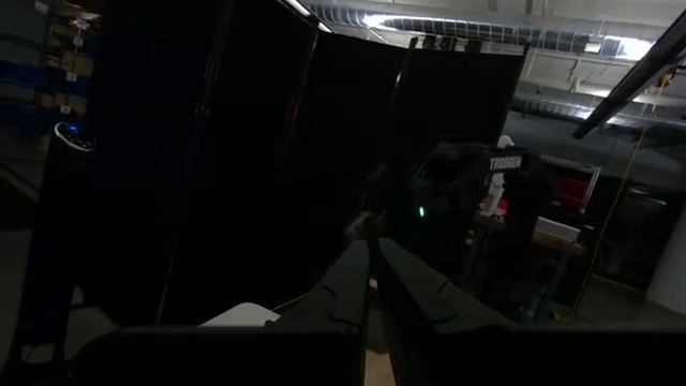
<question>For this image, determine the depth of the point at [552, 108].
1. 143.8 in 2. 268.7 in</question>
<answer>1. 143.8 in</answer>
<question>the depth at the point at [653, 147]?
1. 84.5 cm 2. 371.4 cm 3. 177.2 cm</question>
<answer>2. 371.4 cm</answer>
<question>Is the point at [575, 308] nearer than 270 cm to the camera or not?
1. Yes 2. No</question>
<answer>2. No</answer>
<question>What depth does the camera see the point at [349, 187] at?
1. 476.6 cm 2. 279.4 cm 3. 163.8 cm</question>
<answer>3. 163.8 cm</answer>
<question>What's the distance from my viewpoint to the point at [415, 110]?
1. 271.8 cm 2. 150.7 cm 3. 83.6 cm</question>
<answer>2. 150.7 cm</answer>
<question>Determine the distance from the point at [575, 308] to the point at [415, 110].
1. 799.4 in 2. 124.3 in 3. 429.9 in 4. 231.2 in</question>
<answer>2. 124.3 in</answer>
